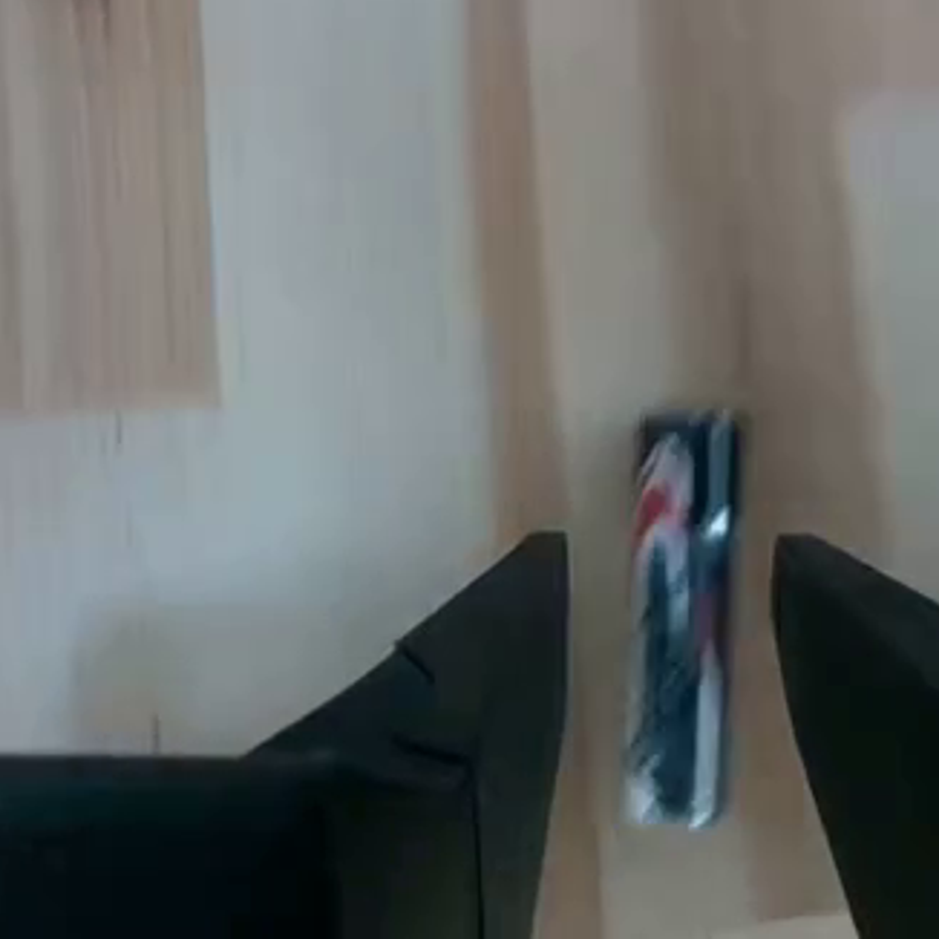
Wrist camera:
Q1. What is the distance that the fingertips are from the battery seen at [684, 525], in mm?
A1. 10 mm, roughly.

